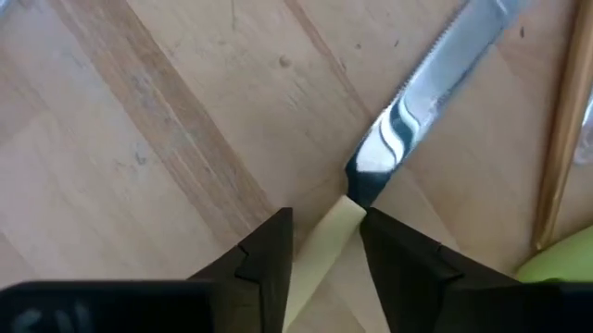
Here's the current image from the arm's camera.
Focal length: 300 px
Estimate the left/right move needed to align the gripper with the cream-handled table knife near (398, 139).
2.0 centimeters to the right
